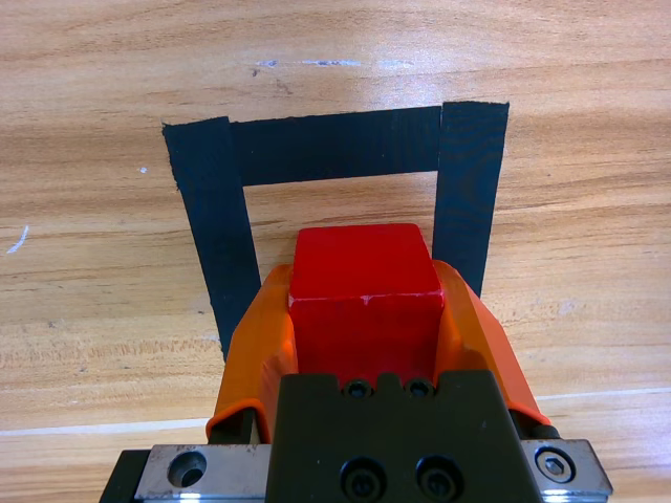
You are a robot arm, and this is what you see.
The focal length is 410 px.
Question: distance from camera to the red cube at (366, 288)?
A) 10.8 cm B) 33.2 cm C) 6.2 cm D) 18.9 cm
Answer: A

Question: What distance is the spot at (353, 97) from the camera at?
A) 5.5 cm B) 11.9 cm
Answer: B

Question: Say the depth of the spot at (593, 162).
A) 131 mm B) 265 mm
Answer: A

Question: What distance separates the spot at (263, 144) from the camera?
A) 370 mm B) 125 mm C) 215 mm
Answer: B

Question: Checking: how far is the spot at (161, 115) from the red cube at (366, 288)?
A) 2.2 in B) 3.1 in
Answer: B

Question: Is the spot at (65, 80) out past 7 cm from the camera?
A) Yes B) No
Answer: A

